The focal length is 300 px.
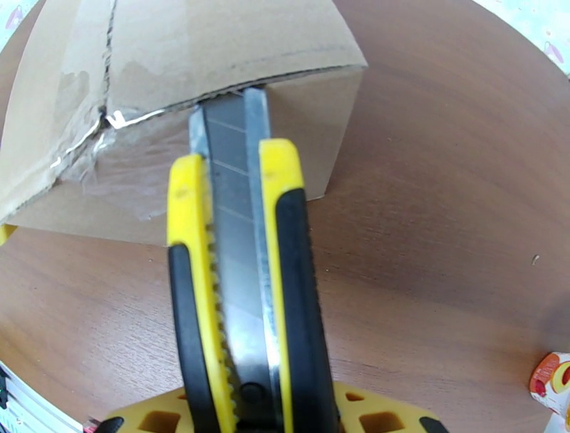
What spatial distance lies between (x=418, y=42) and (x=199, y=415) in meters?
0.362

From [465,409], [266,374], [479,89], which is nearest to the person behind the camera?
[266,374]

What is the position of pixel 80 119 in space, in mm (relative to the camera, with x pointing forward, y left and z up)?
(64, 54, 33)

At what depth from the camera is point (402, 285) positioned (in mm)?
222

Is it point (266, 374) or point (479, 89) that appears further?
point (479, 89)

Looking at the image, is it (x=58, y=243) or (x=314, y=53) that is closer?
(x=314, y=53)

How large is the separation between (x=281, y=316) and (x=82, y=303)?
0.247 metres

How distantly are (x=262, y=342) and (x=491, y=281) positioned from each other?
0.858 ft

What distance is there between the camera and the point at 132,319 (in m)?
0.223

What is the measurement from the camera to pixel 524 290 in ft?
0.719

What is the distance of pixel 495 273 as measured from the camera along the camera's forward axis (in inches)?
8.72

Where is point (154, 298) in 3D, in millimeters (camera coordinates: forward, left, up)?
(224, 97, -48)

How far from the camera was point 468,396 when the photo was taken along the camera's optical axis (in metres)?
0.211

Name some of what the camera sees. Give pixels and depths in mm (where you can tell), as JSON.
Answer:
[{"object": "yellow-and-black utility knife", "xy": [242, 236], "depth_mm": 61}, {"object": "clear tape", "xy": [107, 154]}]

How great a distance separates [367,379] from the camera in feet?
0.710

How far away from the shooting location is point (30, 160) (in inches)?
2.77

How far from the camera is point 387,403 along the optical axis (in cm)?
6.5

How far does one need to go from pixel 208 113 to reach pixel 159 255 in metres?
0.187
